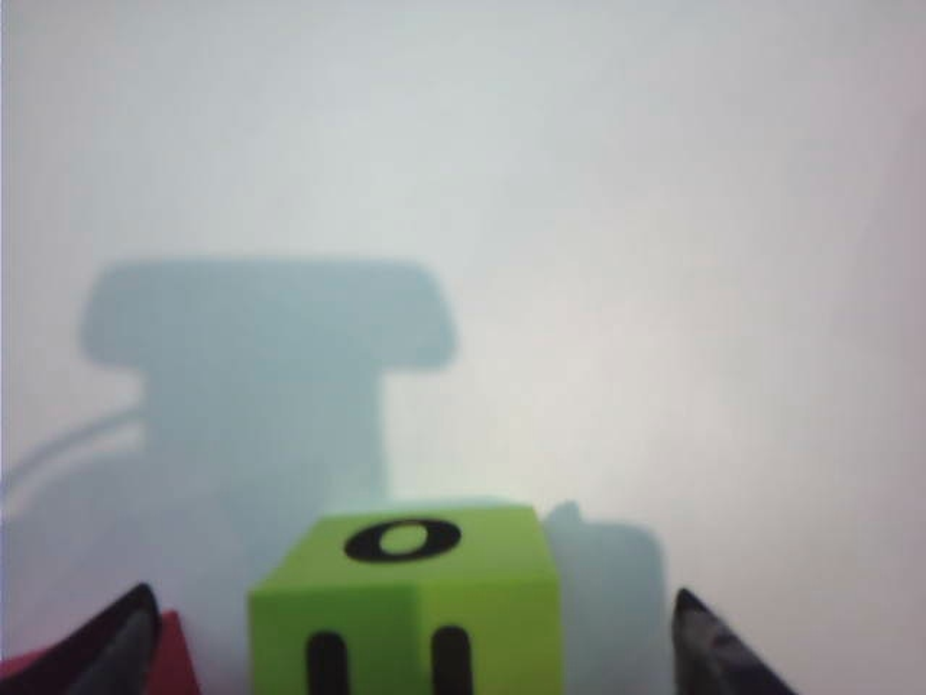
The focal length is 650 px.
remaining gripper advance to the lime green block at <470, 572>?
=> Approximately 0.5 in.
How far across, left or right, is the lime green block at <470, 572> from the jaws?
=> 0.3 in to the right.
